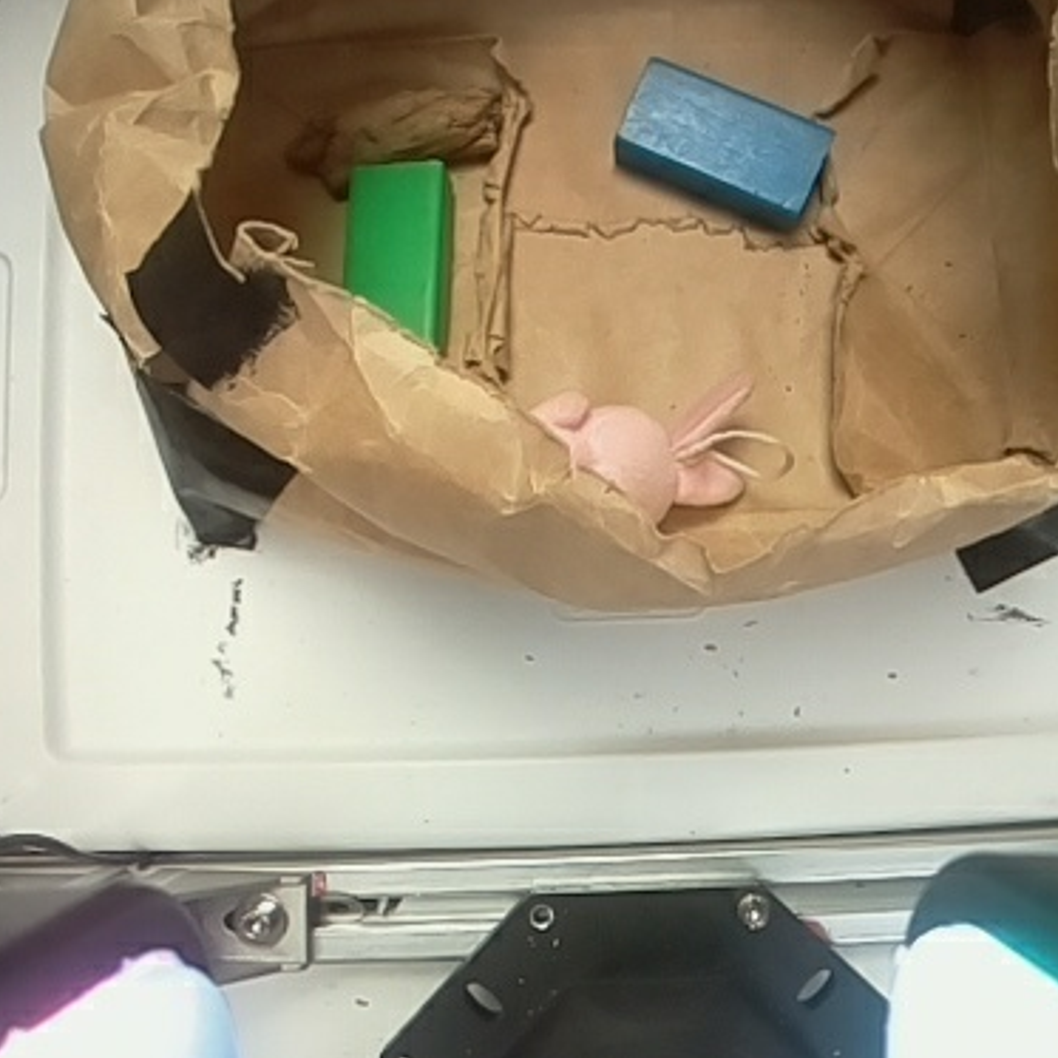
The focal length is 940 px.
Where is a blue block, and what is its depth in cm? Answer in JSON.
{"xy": [724, 137], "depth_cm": 28.1}
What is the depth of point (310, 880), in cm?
28.5
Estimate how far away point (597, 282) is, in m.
0.29
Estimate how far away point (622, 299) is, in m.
0.29
